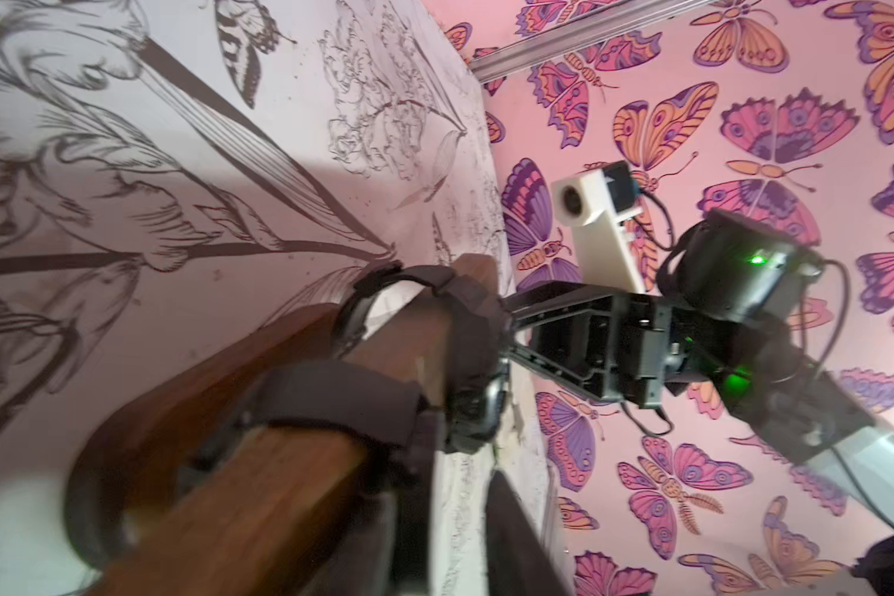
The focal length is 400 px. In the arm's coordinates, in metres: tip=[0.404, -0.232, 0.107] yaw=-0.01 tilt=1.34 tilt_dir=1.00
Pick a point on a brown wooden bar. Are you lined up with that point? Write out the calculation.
Brown wooden bar: pixel (270, 530)
Spot straight below the gripper: (170, 493)
Gap right in the picture ≈ -0.043 m, after correcting for the viewing angle (in raw pixels, the point is right of the landing spot)
Gap up in the picture ≈ -0.004 m
Picture right, in the arm's axes = (cos(yaw), sin(yaw)) = (cos(-0.01), sin(-0.01)) = (1.000, -0.010)
Picture up, in the arm's axes = (-sin(yaw), cos(yaw)) = (0.010, 1.000)
Move = gap right · picture right + gap up · picture up = -0.043 · (1.000, -0.010) + (-0.004) · (0.010, 1.000) = (-0.043, -0.004) m
Goal = tip + move = (0.404, -0.232) + (-0.043, -0.004) = (0.361, -0.236) m
Length of the move = √((-0.043)² + (-0.004)²) = 0.043 m
Lined up (within 0.02 m)? 0.043 ≥ 0.02, so no
